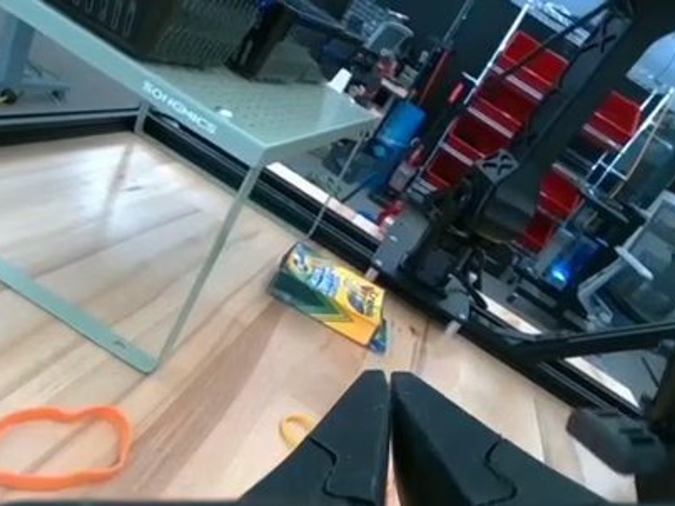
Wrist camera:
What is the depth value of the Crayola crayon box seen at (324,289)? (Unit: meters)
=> That's 0.473 meters.
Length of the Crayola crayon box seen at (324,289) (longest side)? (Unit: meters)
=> Roughly 0.105 meters at its longest.
